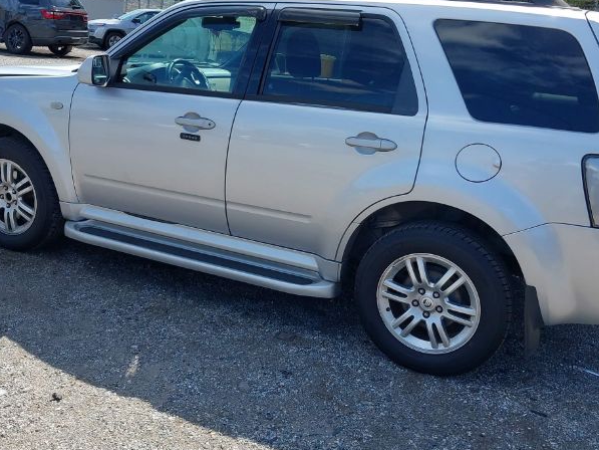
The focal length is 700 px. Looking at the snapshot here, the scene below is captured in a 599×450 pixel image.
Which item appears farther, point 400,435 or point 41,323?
point 41,323

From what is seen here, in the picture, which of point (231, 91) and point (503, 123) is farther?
point (231, 91)

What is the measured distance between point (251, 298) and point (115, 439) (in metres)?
1.72

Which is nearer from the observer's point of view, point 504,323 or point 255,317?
point 504,323

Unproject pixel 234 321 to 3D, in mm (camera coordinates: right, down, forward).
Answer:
(-408, 604, 4440)

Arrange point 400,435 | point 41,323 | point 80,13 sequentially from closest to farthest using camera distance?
point 400,435 → point 41,323 → point 80,13

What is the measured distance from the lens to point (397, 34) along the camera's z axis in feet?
12.8

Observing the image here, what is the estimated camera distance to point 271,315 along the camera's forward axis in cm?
458

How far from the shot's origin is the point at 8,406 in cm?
341

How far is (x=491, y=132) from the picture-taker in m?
3.60

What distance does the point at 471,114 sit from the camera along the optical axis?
367cm

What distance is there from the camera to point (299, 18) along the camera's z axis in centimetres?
419

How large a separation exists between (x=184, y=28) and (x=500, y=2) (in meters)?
2.01

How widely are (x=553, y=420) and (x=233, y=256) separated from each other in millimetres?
2023

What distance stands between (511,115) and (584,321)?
1130 millimetres

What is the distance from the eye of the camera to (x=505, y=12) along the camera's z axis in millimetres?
3654

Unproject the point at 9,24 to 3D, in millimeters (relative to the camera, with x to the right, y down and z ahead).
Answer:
(-7814, -5394, 18777)

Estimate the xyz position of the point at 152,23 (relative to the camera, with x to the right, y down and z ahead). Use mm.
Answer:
(-988, -1347, 4664)

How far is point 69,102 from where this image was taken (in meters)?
4.80

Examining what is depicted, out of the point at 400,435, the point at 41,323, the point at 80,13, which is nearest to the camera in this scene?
the point at 400,435

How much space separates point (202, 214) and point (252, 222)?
38cm

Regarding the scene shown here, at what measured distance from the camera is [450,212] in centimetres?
387

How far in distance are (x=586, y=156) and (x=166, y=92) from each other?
257 cm
